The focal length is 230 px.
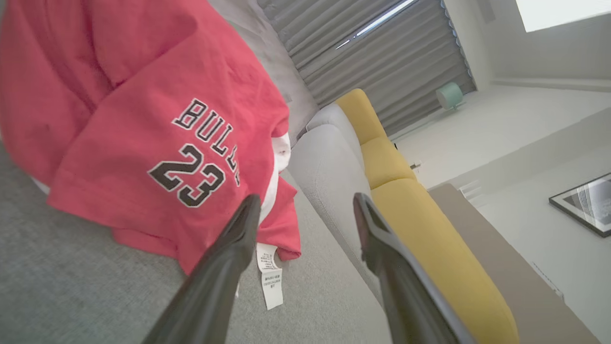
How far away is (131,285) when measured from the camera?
134 millimetres

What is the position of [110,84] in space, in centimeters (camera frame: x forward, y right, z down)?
(12.4, -10.7, -5.4)

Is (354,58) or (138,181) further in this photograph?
(354,58)

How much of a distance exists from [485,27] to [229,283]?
4.02m

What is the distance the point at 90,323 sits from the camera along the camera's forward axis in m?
0.11

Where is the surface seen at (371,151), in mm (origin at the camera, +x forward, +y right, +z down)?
(2388, 678, -313)

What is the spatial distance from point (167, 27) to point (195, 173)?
8.1 centimetres

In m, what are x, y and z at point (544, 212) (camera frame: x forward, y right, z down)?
(1.439, 1.547, 0.198)

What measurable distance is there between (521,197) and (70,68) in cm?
228.7

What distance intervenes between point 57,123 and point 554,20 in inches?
125.63

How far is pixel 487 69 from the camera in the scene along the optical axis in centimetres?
300.8

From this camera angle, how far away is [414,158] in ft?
8.18

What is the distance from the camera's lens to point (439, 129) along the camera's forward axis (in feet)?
9.03

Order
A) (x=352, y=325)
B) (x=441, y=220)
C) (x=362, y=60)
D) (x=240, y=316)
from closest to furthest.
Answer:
(x=240, y=316), (x=352, y=325), (x=441, y=220), (x=362, y=60)

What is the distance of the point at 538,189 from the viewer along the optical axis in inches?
63.35

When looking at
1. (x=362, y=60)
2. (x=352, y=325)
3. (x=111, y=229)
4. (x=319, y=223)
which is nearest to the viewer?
(x=111, y=229)

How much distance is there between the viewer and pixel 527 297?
90.1 centimetres

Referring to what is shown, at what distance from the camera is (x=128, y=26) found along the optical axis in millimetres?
116

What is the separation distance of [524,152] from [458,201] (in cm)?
66.5

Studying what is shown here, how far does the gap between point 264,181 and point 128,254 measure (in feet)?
0.34

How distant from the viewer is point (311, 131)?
1493mm

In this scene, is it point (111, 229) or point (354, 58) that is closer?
point (111, 229)

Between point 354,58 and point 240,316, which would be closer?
point 240,316
